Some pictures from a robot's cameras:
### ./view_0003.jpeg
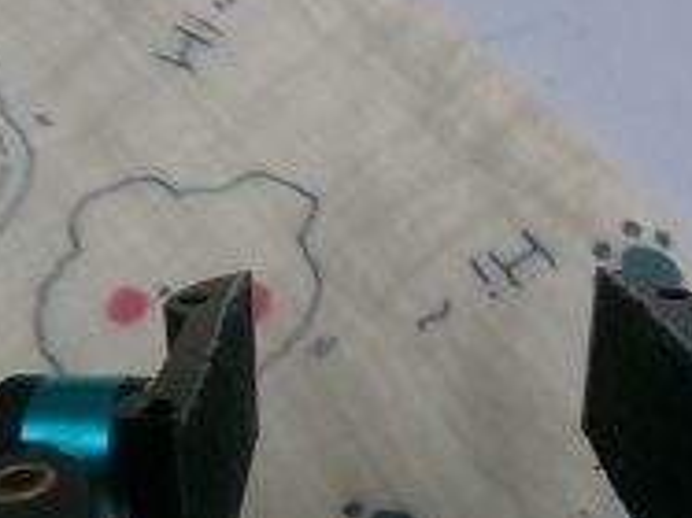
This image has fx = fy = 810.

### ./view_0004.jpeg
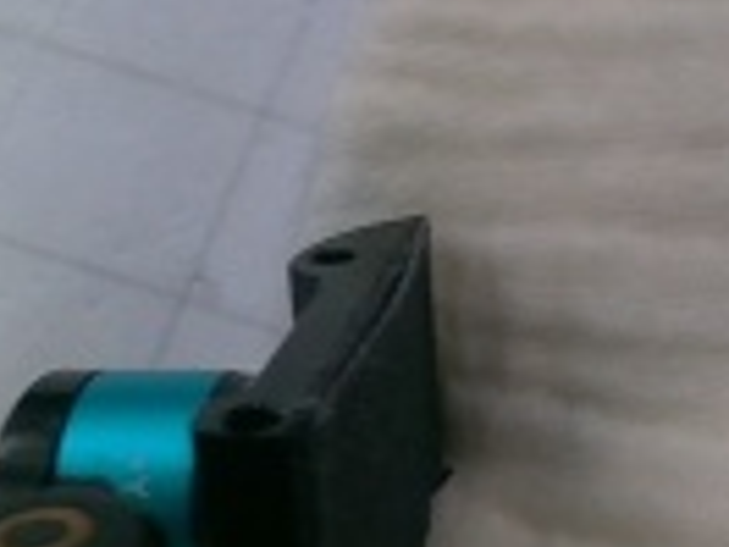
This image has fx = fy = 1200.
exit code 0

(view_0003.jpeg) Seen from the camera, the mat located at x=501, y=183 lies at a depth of 160 mm.
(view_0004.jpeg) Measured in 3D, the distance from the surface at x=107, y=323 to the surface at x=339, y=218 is 30 mm.
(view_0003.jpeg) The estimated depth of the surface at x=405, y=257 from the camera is 153 mm.
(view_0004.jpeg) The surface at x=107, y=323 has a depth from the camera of 119 mm.
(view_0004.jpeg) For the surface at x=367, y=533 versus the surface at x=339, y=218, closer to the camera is the surface at x=367, y=533.
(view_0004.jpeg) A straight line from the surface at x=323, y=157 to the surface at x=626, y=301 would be 37 mm long.
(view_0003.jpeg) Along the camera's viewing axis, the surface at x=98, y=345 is 146 mm out.
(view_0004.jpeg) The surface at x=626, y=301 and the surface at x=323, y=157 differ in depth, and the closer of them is the surface at x=626, y=301.
